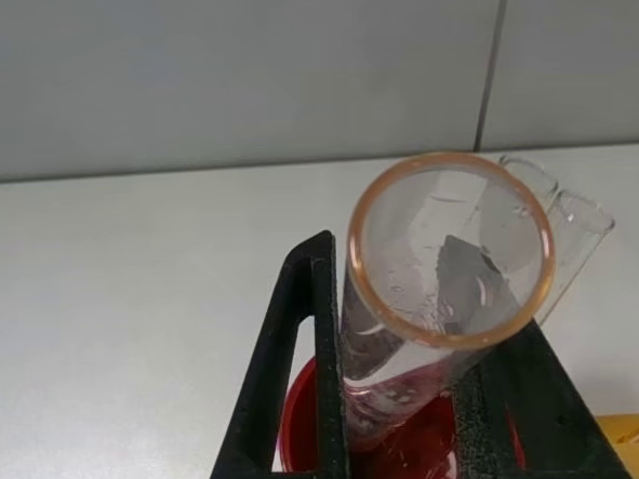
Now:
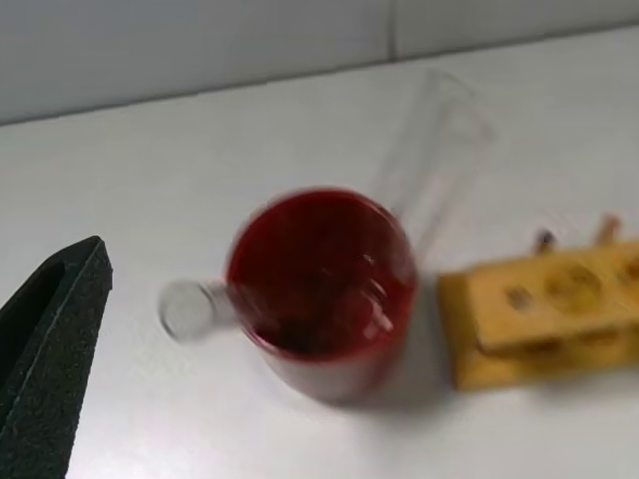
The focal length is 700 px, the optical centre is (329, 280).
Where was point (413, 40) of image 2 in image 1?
[502, 132]
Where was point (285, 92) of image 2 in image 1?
[351, 175]
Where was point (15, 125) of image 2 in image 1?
[40, 183]
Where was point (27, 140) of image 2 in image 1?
[52, 201]
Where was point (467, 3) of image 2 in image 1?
[574, 97]
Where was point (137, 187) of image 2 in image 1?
[171, 270]
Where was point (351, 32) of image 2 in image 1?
[435, 117]
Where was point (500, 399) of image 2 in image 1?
out of view
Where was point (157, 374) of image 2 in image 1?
out of view
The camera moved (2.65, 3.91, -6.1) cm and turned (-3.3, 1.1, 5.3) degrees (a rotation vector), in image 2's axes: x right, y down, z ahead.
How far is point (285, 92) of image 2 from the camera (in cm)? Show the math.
Same point in image 1: (351, 175)
Lens distortion: small
With the camera's turn undone = (351, 175) rotated by (3.3, -1.1, -5.3) degrees = (326, 132)
Disparity in x = 326 - 285 = 41 px
Pixels from centre = 326 - 329 = -3 px
Depth = (focal length * move right - pixels from centre * move ahead) / disparity = (700 * 2.65 - (-3) * (-6.1)) / 41 = (1855 - 18.3) / 41 = 1836.7 / 41 = 44.8 cm
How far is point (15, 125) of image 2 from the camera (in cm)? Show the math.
Same point in image 1: (40, 183)
Lens distortion: small
With the camera's turn undone = (40, 183) rotated by (3.3, -1.1, -5.3) degrees = (12, 169)
Disparity in y = 169 - 125 = 44 px
Pixels from centre = 169 - 280 = -111 px
Depth = (focal length * move down - pixels from centre * move ahead) / disparity = (700 * 3.91 - (-111) * (-6.1)) / 44 = (2737 - 677.1) / 44 = 2059.9 / 44 = 46.8 cm
